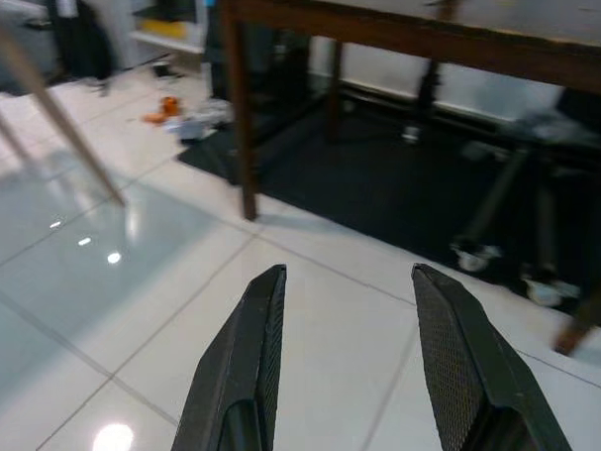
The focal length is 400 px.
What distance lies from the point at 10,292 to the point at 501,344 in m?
1.249

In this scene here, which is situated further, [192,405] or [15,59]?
[15,59]

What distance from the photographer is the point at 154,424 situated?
80.6 cm

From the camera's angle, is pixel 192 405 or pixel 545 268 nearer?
pixel 192 405

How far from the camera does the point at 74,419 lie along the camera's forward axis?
2.667ft

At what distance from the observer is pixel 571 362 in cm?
90.8

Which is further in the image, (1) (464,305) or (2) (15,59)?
(2) (15,59)

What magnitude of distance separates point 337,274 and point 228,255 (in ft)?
1.030

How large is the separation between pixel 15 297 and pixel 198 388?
119.7 cm

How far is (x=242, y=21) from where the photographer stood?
900 millimetres

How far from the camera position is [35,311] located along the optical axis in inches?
39.21

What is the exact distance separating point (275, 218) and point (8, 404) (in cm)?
78.6

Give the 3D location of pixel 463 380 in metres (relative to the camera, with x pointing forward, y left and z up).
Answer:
(0.074, -0.030, -0.029)

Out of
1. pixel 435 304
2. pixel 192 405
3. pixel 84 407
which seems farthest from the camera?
pixel 84 407

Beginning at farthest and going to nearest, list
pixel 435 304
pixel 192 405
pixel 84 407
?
1. pixel 84 407
2. pixel 435 304
3. pixel 192 405

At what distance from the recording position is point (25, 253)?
1.140 meters

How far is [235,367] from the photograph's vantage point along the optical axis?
71 millimetres

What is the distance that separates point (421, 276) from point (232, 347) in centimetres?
5.4

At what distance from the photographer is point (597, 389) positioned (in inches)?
33.86

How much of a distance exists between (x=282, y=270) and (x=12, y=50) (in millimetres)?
1166

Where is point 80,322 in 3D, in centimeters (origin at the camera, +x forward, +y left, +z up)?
(97.3, 53.3, -23.5)

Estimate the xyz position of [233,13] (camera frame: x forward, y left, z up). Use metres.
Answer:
(0.885, 0.149, 0.468)

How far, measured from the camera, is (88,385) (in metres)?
0.864
